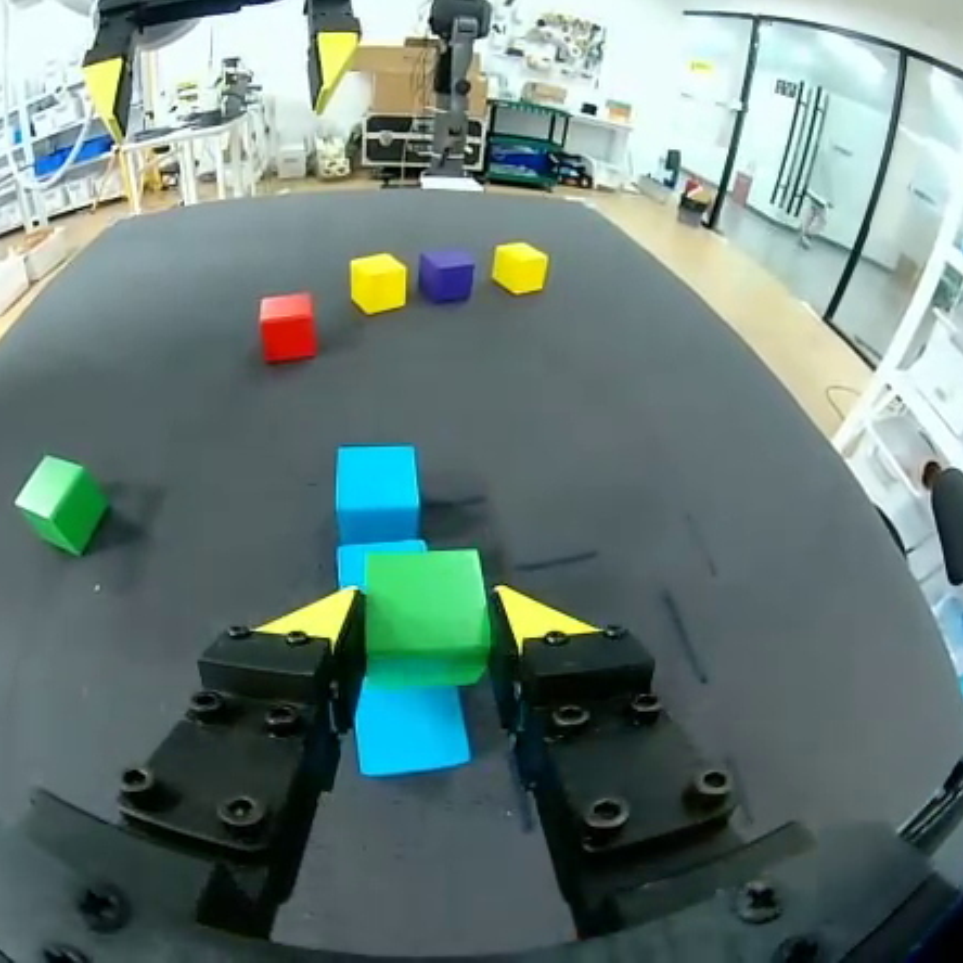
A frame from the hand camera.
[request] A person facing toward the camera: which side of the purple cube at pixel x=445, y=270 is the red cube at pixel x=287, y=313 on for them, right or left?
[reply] Right
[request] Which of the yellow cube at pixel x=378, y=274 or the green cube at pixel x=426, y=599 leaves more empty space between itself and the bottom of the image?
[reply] The yellow cube
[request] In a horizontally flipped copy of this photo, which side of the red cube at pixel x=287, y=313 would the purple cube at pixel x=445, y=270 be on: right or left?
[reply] Left
